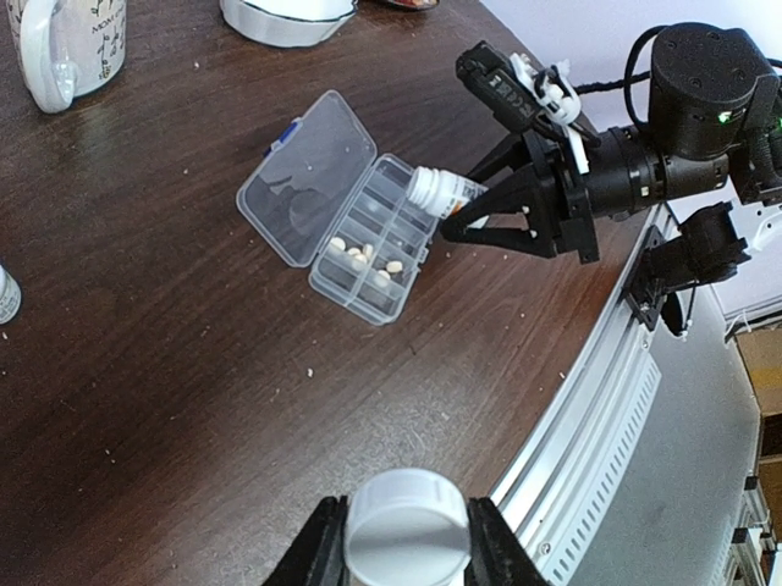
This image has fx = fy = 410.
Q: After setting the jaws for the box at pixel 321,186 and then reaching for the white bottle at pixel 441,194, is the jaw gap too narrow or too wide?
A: Too wide.
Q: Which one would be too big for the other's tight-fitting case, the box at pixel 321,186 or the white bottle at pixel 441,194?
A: The box.
